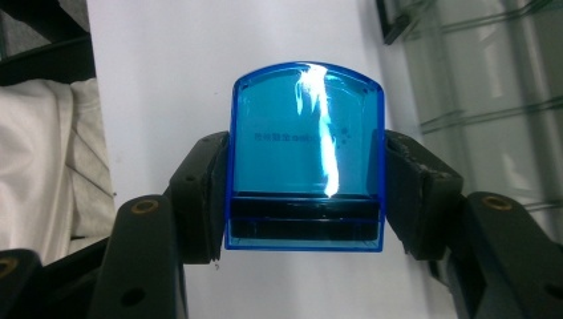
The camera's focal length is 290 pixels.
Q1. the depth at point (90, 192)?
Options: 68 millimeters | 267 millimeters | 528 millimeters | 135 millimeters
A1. 267 millimeters

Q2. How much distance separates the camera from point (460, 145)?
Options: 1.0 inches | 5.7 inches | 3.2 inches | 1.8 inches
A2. 5.7 inches

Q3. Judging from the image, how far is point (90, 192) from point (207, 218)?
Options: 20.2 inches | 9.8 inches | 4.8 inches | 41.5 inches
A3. 9.8 inches

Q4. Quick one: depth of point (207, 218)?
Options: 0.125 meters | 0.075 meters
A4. 0.075 meters

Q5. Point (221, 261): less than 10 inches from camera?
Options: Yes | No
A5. Yes

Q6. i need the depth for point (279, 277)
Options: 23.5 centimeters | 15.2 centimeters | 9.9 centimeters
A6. 15.2 centimeters

